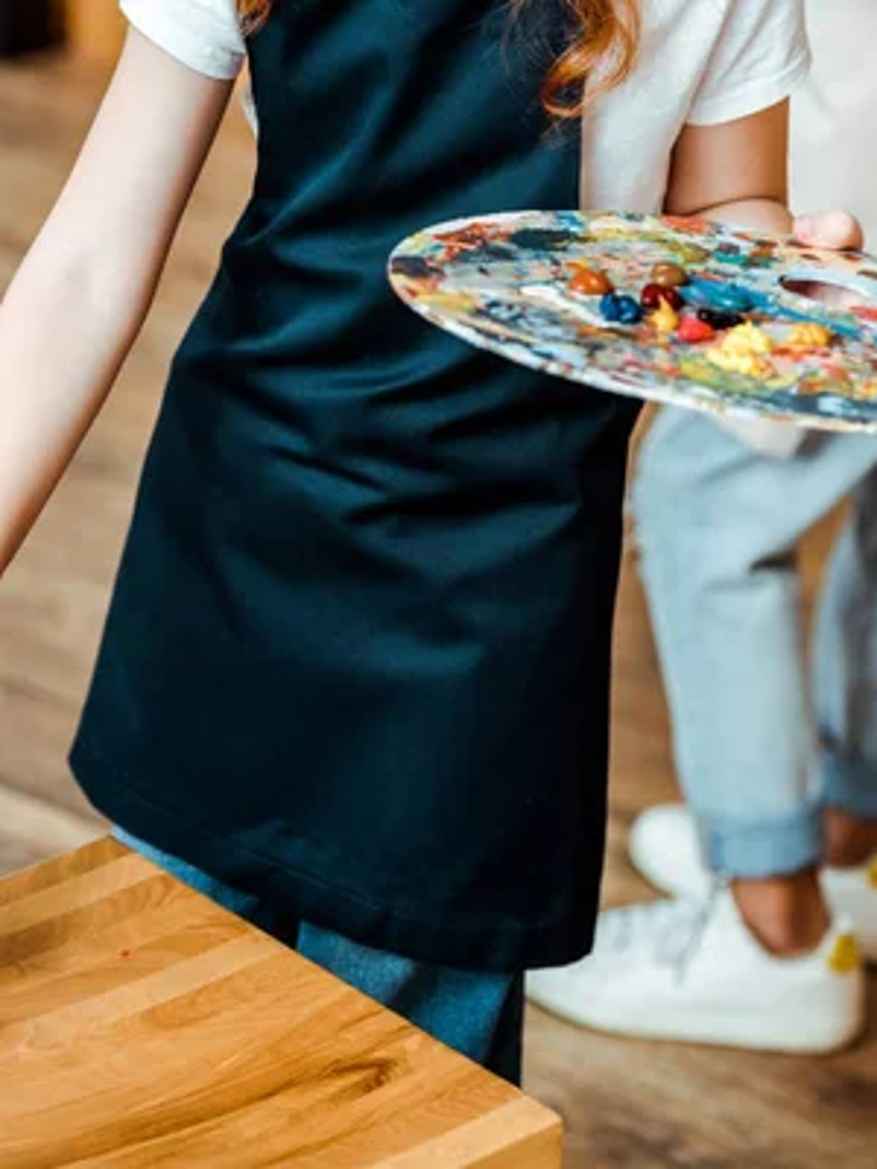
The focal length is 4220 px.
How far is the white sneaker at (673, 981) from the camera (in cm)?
331.4
